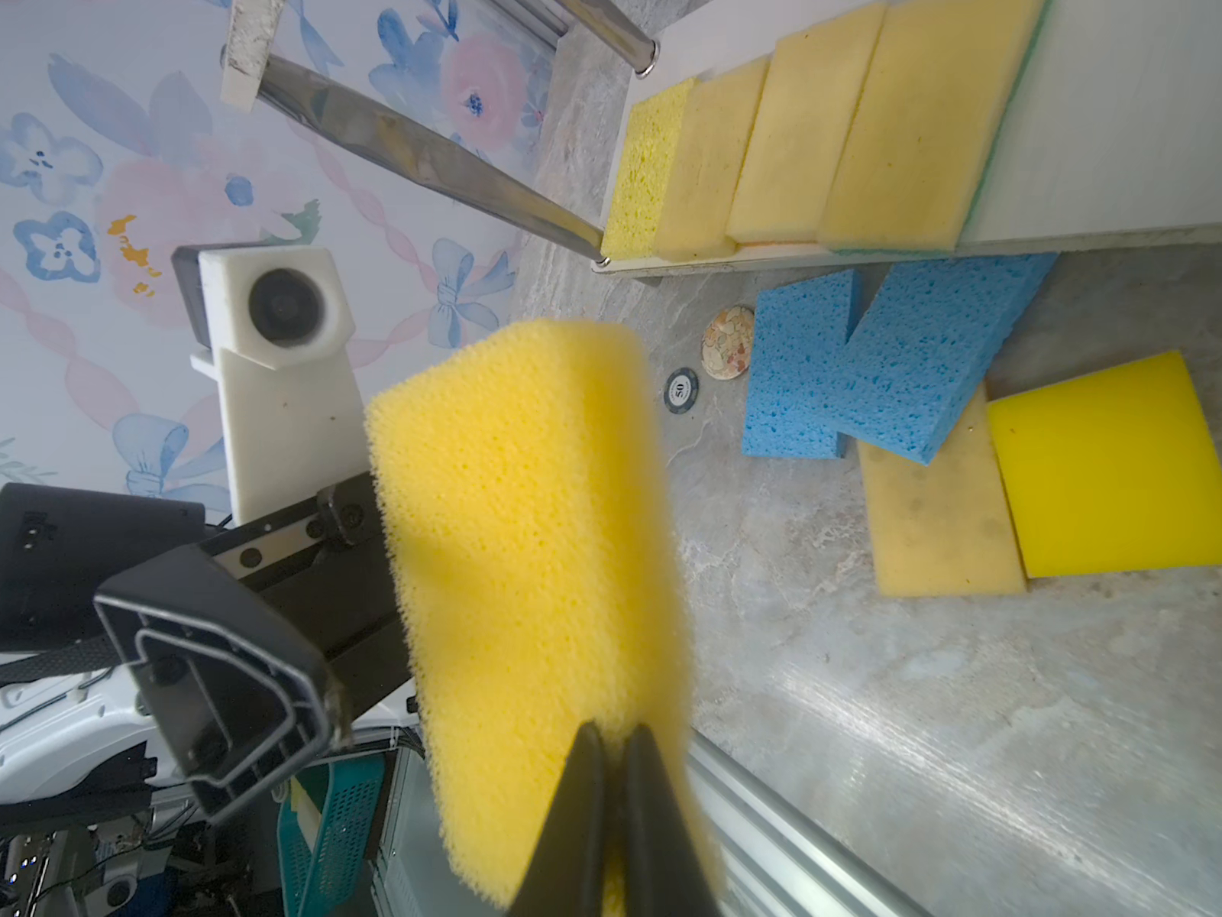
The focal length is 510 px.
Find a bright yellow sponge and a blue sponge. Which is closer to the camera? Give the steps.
Bright yellow sponge: pixel (655, 119), depth ≈ 41.5 cm
Blue sponge: pixel (803, 313), depth ≈ 36.8 cm
Depths: 36.8 < 41.5
Answer: blue sponge
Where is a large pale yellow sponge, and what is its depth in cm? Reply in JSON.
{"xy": [951, 46], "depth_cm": 24.3}
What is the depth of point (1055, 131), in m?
0.226
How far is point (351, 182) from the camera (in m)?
0.649
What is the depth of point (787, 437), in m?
0.365
